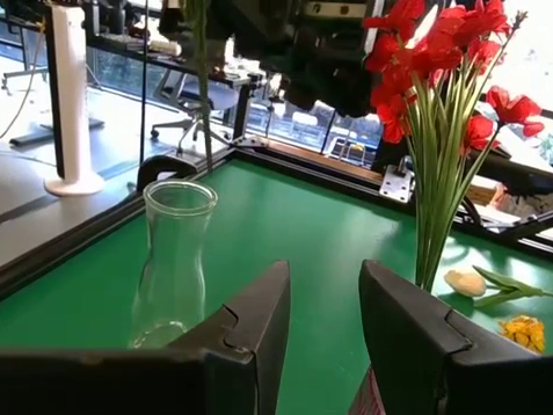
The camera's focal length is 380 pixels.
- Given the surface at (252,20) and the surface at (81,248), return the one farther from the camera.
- the surface at (81,248)
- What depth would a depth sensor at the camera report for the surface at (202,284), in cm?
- 28.9cm
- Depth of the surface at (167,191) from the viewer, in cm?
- 25.4cm
